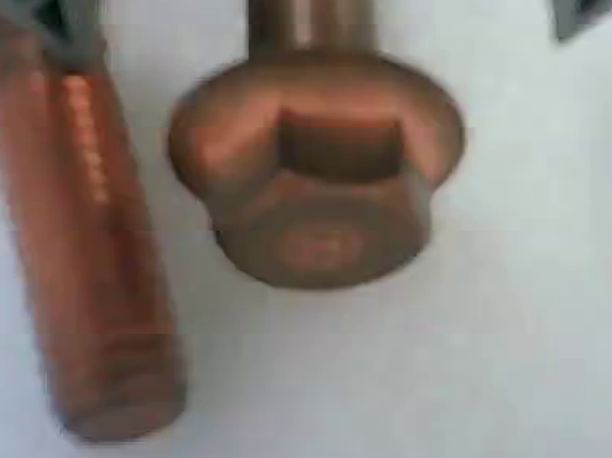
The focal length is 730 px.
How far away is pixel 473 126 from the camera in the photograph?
15.1cm

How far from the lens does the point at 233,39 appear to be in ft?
0.453

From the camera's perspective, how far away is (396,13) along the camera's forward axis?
138mm

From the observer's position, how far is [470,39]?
14.1 cm

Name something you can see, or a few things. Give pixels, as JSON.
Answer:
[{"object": "bolt", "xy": [317, 171]}]

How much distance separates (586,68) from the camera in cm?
14.5

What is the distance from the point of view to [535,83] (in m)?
0.147

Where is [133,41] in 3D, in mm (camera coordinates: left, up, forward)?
(33, 36, 139)

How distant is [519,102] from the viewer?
0.149 meters

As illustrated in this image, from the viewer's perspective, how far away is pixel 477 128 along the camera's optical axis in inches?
5.97
